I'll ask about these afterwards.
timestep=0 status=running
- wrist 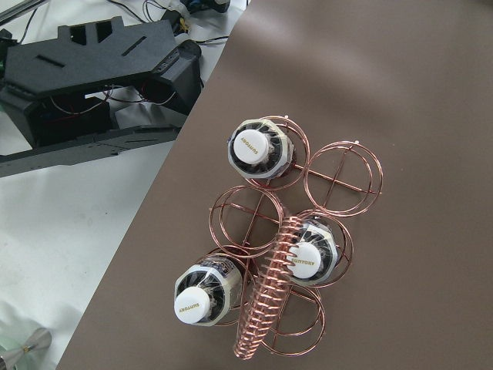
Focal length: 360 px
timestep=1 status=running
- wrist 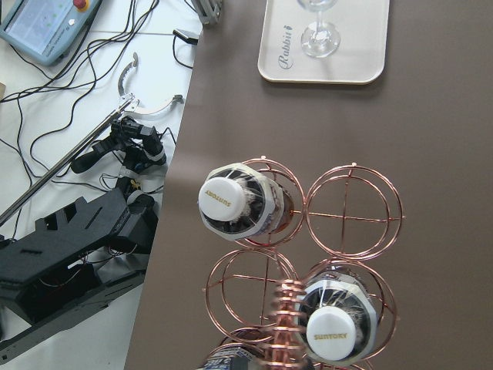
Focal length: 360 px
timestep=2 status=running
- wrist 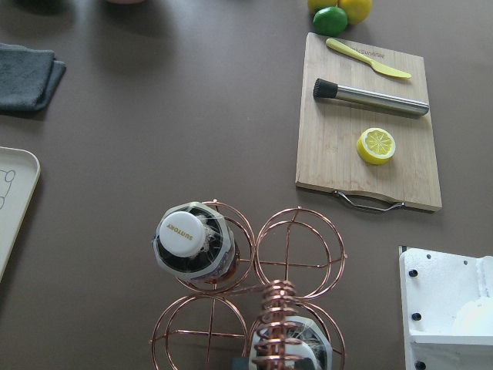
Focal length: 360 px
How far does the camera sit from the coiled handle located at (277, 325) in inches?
12.5
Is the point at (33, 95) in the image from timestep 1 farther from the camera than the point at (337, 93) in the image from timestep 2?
Yep
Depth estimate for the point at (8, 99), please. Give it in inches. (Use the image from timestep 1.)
35.9
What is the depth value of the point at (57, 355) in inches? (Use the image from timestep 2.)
16.7
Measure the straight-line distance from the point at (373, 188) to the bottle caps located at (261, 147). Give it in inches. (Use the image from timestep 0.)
10.3
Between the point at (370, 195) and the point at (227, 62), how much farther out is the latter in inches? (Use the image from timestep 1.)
4.1
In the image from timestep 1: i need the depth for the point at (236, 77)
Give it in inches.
26.7
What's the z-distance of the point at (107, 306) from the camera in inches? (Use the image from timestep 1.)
29.2
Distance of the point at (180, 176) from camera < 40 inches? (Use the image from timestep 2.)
Yep
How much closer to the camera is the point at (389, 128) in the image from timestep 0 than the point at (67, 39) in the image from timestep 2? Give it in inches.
4.3
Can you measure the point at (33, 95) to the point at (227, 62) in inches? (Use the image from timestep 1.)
21.5
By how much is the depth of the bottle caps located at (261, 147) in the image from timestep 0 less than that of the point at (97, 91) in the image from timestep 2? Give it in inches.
10.5
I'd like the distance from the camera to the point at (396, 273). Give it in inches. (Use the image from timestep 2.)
20.8
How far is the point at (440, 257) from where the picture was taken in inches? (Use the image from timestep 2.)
21.1
